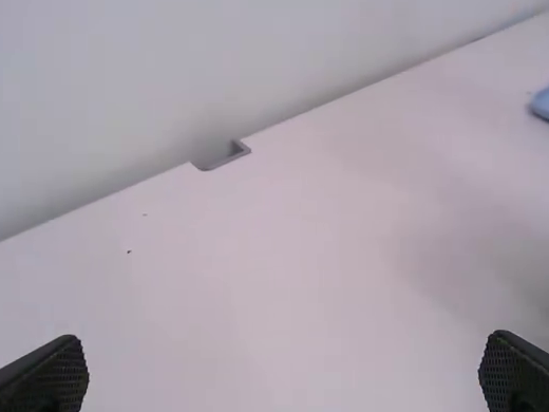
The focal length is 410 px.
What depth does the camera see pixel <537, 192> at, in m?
0.40
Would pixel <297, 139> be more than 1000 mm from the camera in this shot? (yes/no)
No.
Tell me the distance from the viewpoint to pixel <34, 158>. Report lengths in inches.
15
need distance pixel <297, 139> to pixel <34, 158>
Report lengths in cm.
28
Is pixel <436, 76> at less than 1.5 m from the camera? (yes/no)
Yes.
